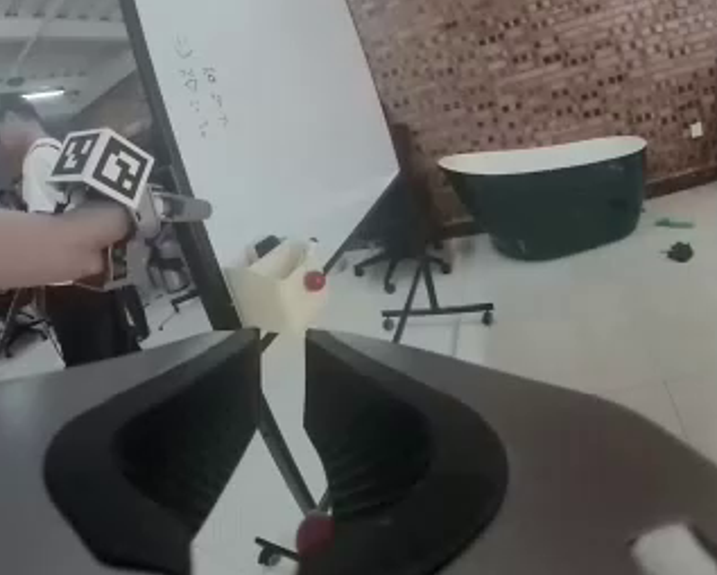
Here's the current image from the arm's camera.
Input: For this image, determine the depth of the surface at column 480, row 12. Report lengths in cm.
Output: 175.5
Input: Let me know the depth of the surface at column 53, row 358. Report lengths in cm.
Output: 218.2
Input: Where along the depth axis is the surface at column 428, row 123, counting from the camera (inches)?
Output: 89.2
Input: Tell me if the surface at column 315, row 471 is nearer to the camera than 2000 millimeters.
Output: yes
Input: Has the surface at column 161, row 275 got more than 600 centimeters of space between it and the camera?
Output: no
